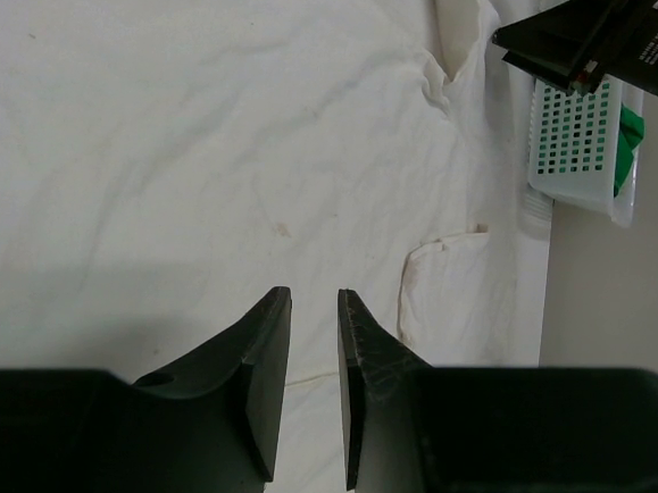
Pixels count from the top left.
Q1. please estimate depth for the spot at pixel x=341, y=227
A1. 28.2 centimeters

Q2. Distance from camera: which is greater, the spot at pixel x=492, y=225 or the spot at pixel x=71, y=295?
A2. The spot at pixel x=492, y=225

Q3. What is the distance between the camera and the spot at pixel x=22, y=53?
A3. 14.3 centimeters

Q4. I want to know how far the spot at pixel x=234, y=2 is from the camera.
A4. 20.6 centimeters

